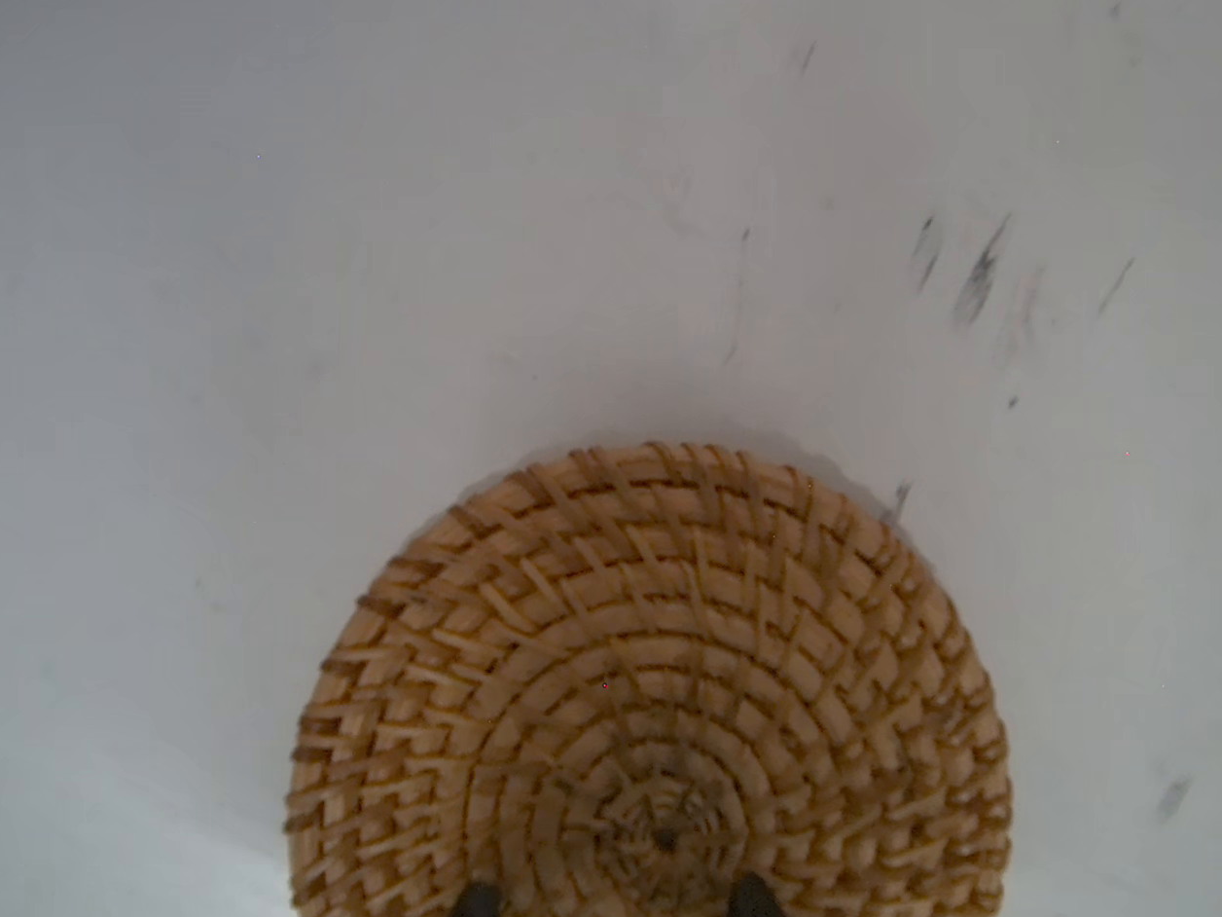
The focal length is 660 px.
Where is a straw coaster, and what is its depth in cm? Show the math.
Position in the image: (658, 684)
Edges: (292, 786), (1009, 786)
Size in the image = 1009 − 292 = 717 px
Actual size ≈ 10.4 cm
Distance from the camera = focal length × actual size ÷ size in the image = 660 × 10.4 ÷ 717 = 9.6 cm
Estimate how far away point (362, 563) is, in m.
0.09
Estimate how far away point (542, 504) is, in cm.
9.1
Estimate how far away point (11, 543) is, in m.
0.09
